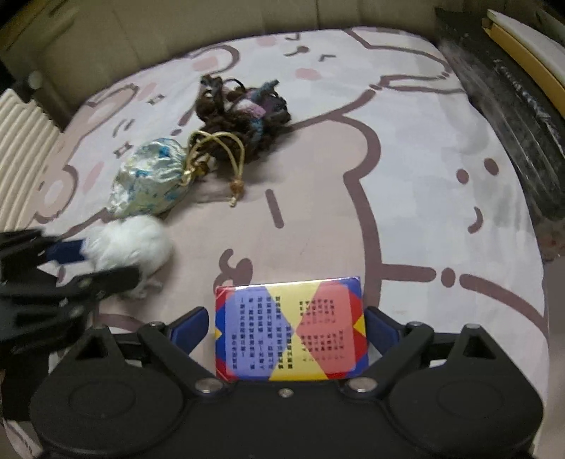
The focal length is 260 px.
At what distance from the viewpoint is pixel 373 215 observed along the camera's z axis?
18.5 cm

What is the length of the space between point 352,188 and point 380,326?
0.387 ft

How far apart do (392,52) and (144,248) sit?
0.388 meters

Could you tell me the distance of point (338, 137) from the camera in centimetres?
21.8

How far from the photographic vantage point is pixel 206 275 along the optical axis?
0.602 feet

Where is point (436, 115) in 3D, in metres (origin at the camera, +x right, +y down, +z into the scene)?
(0.156, -0.136, 0.220)

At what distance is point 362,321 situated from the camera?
0.122m

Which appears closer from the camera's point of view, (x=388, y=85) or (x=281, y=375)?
(x=281, y=375)

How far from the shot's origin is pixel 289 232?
188mm

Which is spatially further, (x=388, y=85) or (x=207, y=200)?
(x=388, y=85)

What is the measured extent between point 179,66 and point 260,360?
1.465 ft

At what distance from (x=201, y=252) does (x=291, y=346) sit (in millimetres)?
108

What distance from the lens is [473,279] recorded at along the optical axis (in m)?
0.156

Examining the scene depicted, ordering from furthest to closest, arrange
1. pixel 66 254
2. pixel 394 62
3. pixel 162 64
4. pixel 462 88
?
pixel 162 64 → pixel 394 62 → pixel 462 88 → pixel 66 254

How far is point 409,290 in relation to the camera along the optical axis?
16.1 centimetres

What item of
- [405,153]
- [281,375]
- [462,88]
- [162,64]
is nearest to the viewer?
[281,375]

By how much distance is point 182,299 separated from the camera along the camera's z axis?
17.8 centimetres

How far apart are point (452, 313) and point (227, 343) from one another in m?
0.145

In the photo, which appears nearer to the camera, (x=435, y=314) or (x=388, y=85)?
(x=435, y=314)

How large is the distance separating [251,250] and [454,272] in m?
0.148

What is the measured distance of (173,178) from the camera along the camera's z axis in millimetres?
188

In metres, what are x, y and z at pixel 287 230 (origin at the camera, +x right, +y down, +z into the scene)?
(0.000, -0.011, 0.189)

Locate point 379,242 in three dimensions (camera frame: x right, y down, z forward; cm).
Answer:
(6.3, -0.2, 17.7)
